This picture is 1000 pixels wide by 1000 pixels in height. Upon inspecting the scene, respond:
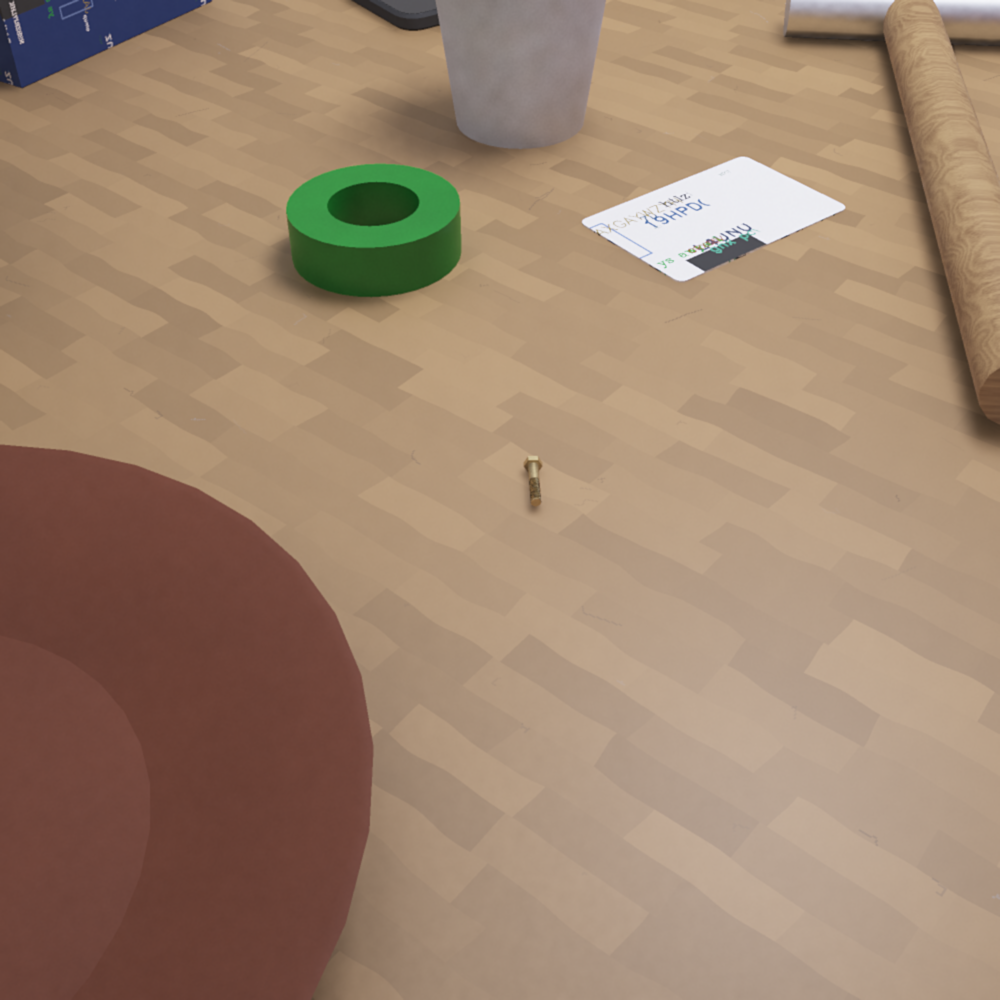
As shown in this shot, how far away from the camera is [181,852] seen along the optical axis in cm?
25.6

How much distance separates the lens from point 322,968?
220 millimetres

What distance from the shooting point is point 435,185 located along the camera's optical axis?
0.446 meters

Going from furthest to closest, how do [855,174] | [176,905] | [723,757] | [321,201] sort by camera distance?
[855,174]
[321,201]
[723,757]
[176,905]

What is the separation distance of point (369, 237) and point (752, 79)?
0.763 feet

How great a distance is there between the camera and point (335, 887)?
0.232 m

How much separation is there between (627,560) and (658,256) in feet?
0.507

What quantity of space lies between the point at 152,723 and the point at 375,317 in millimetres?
178

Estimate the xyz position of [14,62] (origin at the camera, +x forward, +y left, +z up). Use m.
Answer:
(0.548, 0.211, 0.190)

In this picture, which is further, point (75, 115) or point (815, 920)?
point (75, 115)

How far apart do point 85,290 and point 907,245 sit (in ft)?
0.947

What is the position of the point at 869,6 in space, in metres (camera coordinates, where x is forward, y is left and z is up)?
(0.573, -0.168, 0.225)

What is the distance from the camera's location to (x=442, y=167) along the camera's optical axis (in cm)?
49.8

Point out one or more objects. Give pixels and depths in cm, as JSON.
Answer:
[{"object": "bolt", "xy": [534, 480], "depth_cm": 34.8}, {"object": "card", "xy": [712, 218], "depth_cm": 46.4}]

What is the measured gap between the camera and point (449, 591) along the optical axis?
1.054ft

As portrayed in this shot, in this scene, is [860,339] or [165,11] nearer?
[860,339]

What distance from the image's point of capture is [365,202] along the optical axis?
0.453 m

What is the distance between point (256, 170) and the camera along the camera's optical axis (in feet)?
1.630
